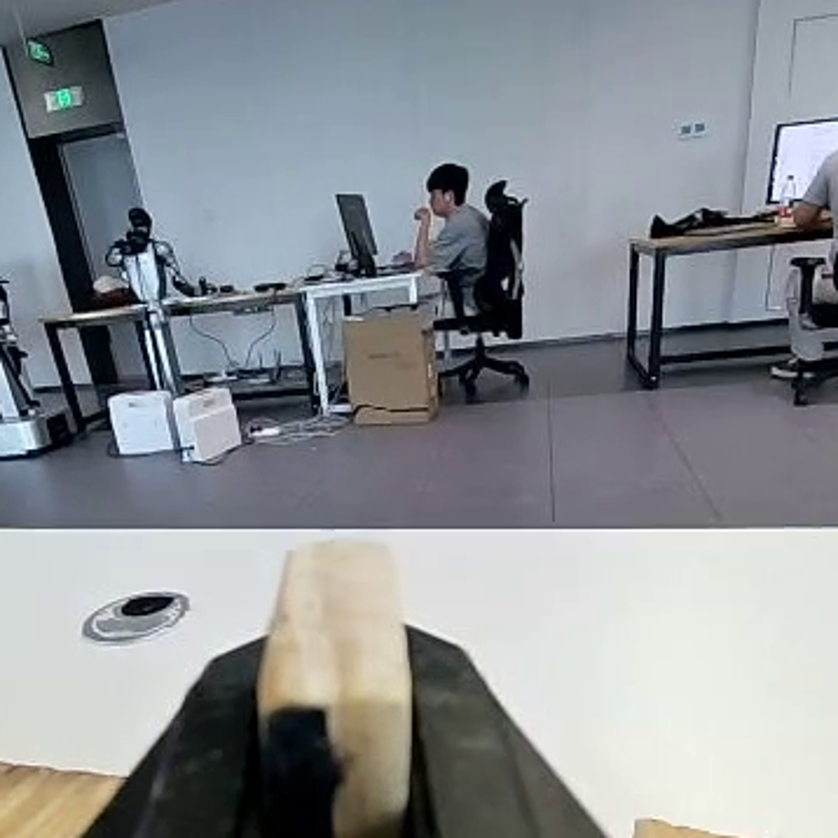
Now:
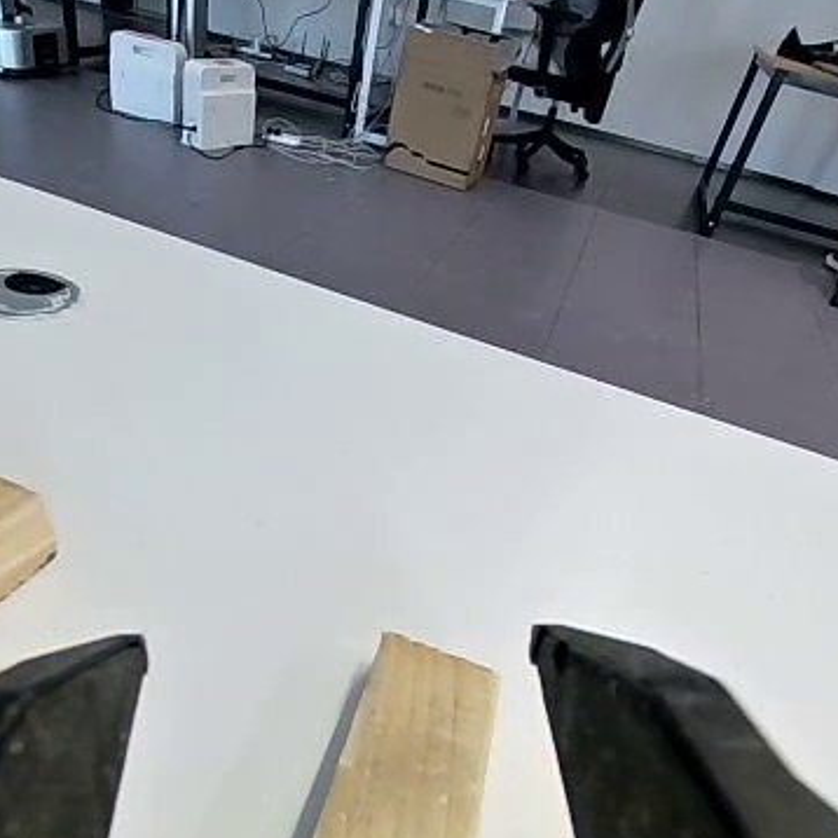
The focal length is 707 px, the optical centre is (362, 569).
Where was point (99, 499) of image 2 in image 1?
hidden
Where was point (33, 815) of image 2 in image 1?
on the gripper
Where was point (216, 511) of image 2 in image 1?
hidden
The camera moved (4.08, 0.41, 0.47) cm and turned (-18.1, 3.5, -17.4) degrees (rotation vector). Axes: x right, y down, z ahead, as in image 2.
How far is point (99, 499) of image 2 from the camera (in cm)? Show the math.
In image 1: hidden, so can't triangulate
Depth ≈ 25.3 cm
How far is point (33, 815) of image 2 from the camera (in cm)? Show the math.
In image 1: it moves with the camera, so can't triangulate
Depth ≈ 6.9 cm
